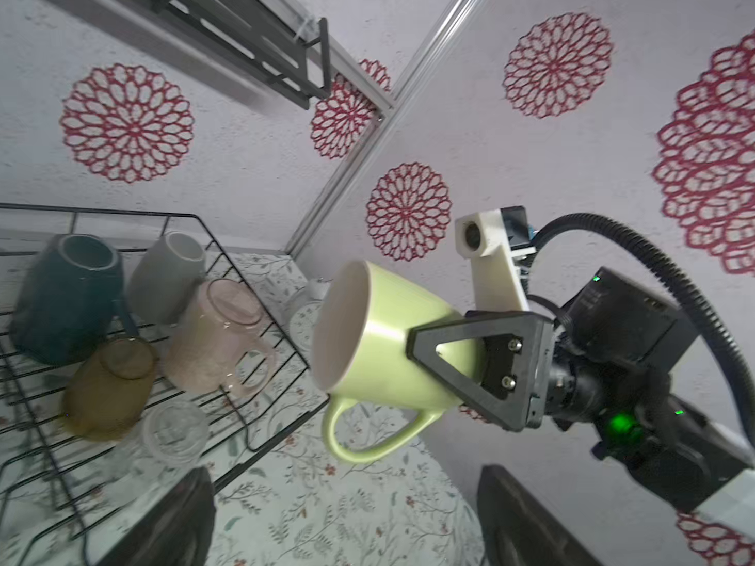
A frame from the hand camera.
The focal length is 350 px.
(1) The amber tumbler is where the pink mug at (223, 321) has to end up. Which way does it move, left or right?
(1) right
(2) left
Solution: 2
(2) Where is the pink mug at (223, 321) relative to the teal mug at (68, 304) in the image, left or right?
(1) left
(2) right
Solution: 2
